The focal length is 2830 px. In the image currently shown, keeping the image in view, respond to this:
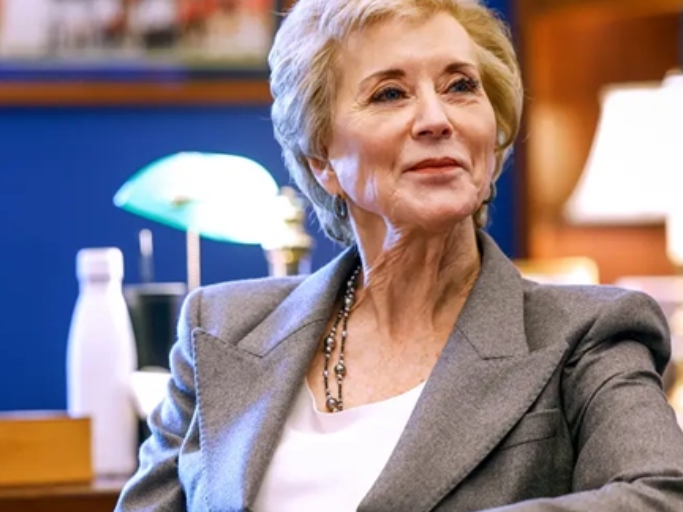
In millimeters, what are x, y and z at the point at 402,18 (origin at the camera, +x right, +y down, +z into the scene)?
(73, -287, 3417)

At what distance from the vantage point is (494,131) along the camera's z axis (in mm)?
3412

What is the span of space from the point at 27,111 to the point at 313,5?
3.30 meters

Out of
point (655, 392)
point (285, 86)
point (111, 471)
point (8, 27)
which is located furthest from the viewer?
point (8, 27)

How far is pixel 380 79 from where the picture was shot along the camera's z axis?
11.2 feet

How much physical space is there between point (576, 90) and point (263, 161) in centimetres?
98

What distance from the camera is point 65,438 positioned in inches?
163

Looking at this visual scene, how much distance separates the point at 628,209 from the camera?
6.85 meters

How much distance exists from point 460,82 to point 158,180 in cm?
130

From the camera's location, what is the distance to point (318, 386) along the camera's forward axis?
137 inches

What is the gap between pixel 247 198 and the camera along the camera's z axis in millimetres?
4619

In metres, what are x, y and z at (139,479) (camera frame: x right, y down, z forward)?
(-0.25, 0.28, 3.49)

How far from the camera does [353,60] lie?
345 centimetres

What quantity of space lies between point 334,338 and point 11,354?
3256mm

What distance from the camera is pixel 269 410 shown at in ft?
11.1

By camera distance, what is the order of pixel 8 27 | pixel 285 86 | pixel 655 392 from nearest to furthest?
pixel 655 392, pixel 285 86, pixel 8 27

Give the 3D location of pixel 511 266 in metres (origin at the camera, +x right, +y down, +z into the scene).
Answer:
(0.21, 0.01, 3.44)

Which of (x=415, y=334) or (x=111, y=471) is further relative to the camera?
(x=111, y=471)

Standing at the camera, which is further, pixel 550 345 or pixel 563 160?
pixel 563 160

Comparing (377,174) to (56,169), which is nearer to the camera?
(377,174)

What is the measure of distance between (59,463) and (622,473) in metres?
1.41

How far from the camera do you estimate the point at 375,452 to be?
10.7 feet

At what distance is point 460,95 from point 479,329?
299mm
